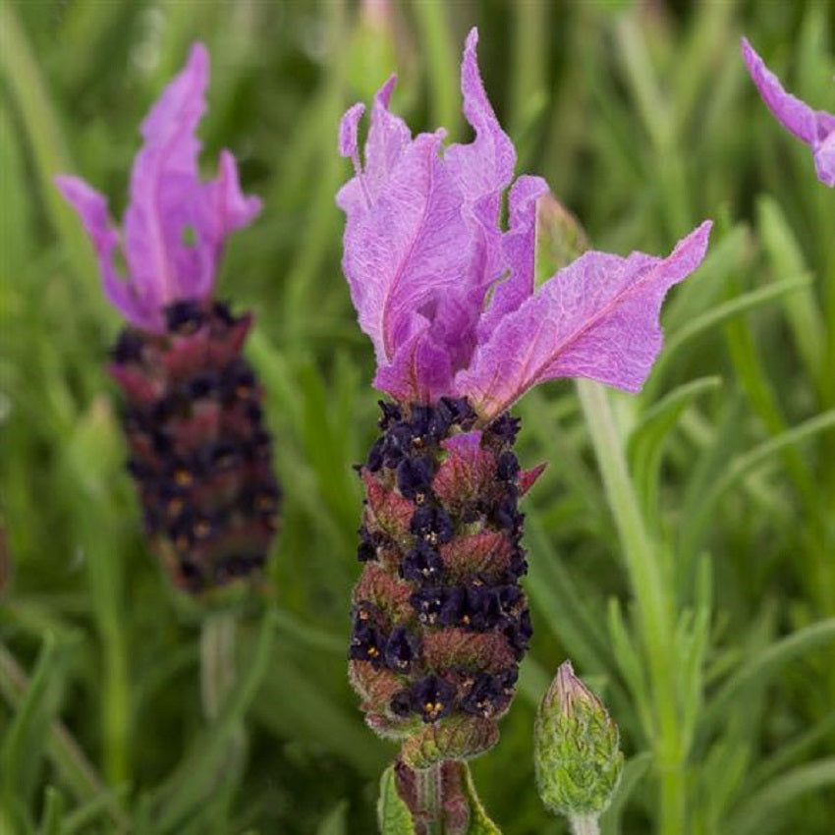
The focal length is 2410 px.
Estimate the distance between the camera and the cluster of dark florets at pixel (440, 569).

roughly 17.7 centimetres

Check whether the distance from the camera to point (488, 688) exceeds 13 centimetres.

yes

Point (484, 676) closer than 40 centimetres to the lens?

yes

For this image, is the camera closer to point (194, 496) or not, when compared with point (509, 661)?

no

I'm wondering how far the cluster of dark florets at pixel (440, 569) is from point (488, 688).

roughly 1.0 centimetres

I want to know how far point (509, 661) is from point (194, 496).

roughly 6.7 centimetres

